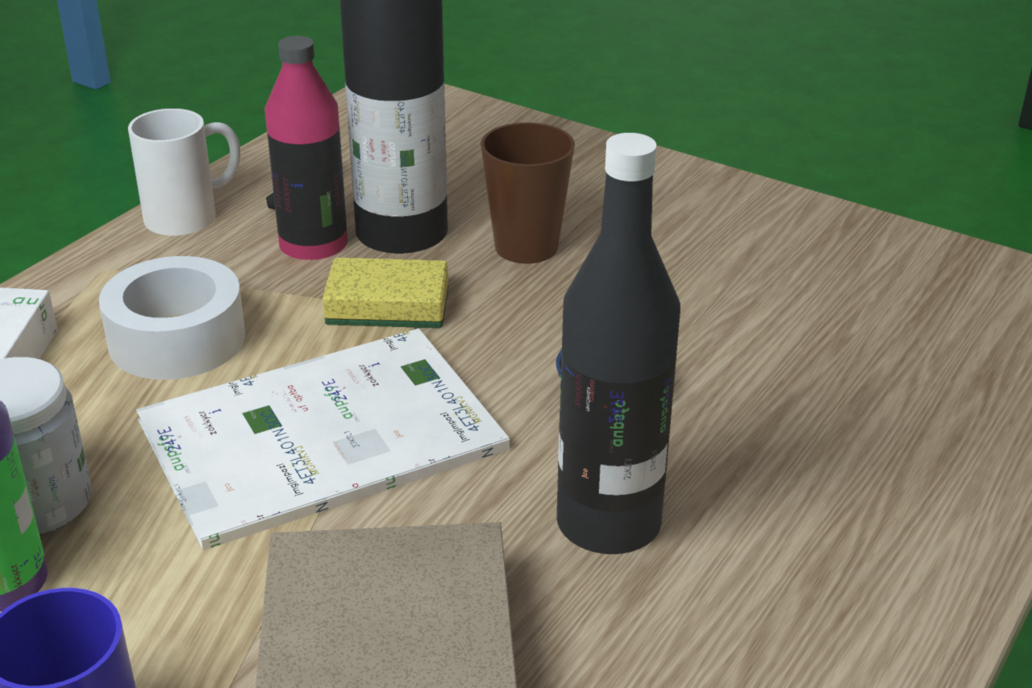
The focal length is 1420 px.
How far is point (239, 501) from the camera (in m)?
1.020
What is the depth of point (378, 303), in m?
1.206
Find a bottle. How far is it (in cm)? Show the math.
Position in the image: (305, 157)
Edges: (295, 36), (315, 259)
Span in pixels = sqrt((315 - 295)^2 + (259 - 36)^2) = 224 px
Physical span: about 20.5 cm
Distance from the camera = focal length * physical span / span in pixels = 1420 * 20.5 / 224 = 130.0 cm
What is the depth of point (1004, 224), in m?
2.566
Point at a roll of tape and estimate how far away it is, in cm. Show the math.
Position in the image: (174, 337)
Edges: (104, 327), (241, 308)
Span in pixels = sqrt((241 - 104)^2 + (327 - 308)^2) = 138 px
Physical span: about 11.0 cm
Distance from the camera = focal length * physical span / span in pixels = 1420 * 11.0 / 138 = 113.2 cm
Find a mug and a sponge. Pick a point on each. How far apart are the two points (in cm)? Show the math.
Mug: at (177, 169), depth: about 130.7 cm
Sponge: at (386, 292), depth: about 121.2 cm
Difference in the image plane: about 23.2 cm
Depth difference = 130.7 - 121.2 = 9.5 cm
Distance = sqrt(difference in the image plane^2 + depth difference^2) = sqrt(23.2^2 + 9.5^2) = 25.1 cm
